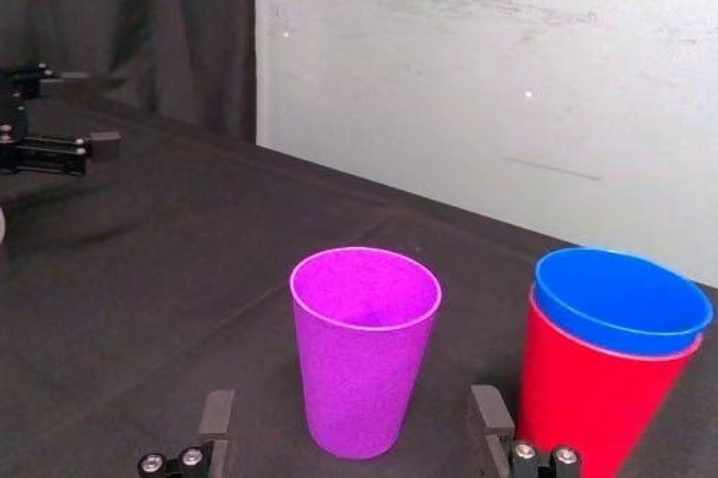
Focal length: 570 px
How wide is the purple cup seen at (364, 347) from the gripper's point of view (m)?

0.054 m, roughly.

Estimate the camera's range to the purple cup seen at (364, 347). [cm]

The camera is 21.8 cm from the purple cup seen at (364, 347).

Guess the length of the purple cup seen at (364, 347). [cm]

About 9.5 cm.

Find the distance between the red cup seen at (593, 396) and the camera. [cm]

21.7 cm or so.

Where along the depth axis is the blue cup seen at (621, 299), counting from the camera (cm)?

Maybe 25.5 cm.

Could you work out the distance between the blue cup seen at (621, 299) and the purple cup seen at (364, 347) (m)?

About 0.126 m.

